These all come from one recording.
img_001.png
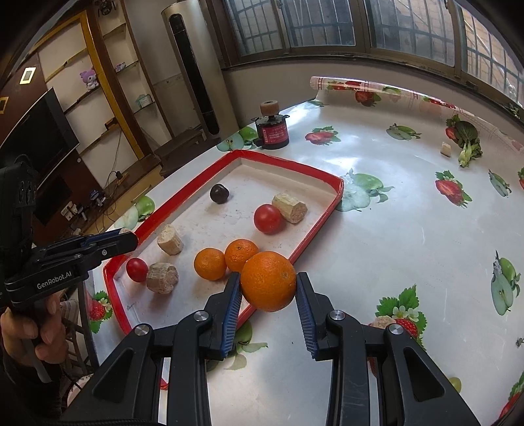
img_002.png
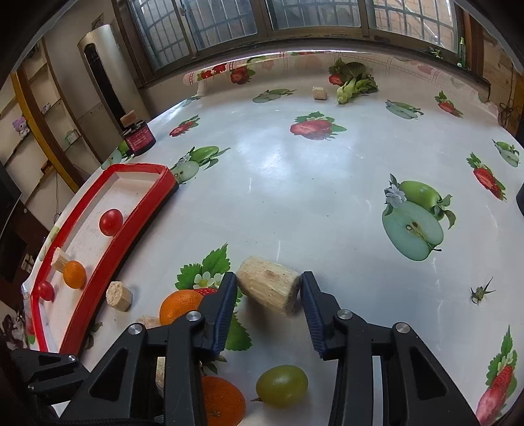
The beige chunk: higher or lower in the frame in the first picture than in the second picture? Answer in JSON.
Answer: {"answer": "higher"}
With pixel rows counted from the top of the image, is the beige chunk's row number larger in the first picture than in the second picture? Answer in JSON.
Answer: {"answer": "no"}
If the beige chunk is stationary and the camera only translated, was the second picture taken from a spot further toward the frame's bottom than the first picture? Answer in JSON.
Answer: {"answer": "no"}
